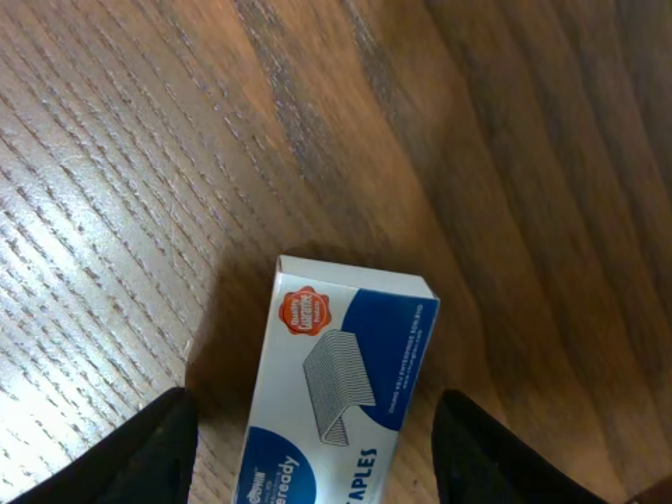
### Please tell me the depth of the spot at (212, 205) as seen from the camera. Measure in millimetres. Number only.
88

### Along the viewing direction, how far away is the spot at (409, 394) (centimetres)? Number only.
9

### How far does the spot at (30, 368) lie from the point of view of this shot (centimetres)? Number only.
9

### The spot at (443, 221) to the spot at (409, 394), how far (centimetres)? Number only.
4

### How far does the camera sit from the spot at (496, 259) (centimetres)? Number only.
10

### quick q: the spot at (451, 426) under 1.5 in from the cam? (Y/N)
N

